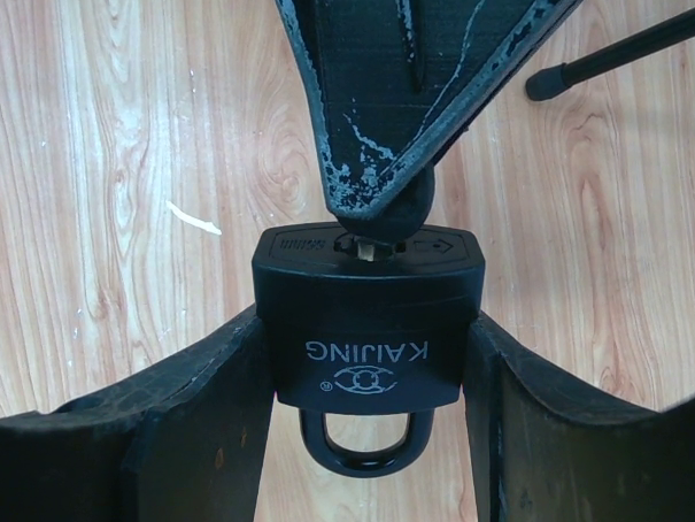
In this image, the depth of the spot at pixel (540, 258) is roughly 31 cm.
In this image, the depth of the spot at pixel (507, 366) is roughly 9 cm.
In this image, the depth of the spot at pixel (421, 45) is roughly 9 cm.
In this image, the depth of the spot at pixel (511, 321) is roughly 31 cm.
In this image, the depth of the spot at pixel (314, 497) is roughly 29 cm.
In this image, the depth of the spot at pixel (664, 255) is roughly 32 cm.
